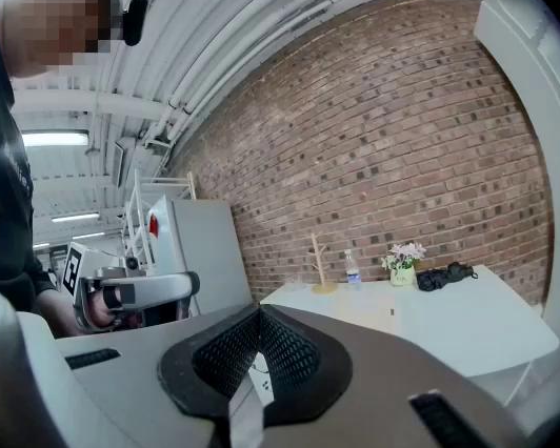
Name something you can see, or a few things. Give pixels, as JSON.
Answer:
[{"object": "table", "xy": [471, 329]}]

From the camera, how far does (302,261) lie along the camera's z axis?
1.064m

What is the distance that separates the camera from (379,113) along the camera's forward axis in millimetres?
698

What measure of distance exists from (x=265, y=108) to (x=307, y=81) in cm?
37.0

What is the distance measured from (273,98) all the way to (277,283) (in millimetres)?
1428

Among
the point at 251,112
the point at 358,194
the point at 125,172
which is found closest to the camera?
the point at 358,194

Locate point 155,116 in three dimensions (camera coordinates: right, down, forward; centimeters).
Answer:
(-126.0, -114.5, 115.8)

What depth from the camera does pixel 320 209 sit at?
95.9 cm

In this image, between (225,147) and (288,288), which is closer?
(288,288)

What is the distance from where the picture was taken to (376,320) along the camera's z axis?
0.504m

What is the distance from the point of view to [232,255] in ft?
3.926

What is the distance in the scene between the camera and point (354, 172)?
830 millimetres

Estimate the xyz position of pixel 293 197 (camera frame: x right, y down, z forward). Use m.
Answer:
(0.089, -0.178, 1.048)

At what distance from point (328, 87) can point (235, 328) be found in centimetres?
121.6

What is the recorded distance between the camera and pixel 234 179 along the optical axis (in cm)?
132.0

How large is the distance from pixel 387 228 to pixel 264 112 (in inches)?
45.49

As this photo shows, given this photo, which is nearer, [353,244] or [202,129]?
[353,244]

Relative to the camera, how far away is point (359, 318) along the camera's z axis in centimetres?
55.2
